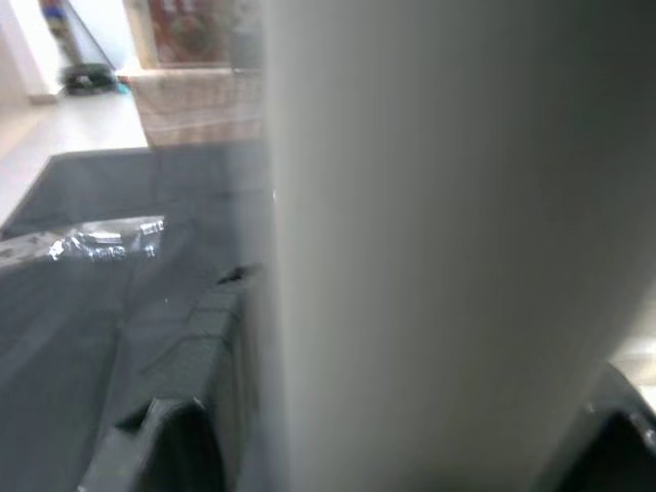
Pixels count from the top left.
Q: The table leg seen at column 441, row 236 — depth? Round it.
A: 2 inches
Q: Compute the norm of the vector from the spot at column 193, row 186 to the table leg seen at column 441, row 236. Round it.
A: 19 inches
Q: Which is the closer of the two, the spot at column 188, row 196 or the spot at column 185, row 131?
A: the spot at column 188, row 196
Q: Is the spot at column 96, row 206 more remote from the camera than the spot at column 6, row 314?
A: yep
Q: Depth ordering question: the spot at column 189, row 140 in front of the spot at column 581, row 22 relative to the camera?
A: nope
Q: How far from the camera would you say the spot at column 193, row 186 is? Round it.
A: 19 inches
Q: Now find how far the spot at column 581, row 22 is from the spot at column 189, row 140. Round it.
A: 42 inches
